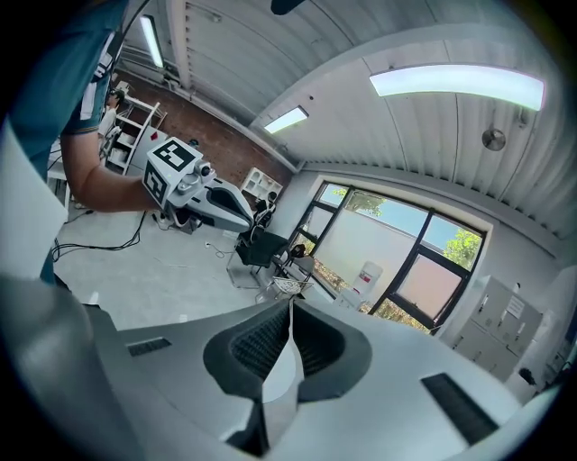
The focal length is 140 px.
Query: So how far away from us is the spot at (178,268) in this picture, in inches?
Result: Approximately 64.2 inches.
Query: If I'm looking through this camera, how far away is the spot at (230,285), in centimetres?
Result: Roughly 201.7 centimetres.
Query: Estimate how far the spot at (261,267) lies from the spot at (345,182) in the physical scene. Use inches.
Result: About 117.6 inches.
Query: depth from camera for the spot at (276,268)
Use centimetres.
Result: 344.6 centimetres.
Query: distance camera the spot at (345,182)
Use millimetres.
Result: Depth: 3327 millimetres.
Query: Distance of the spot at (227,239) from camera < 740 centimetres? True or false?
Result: true
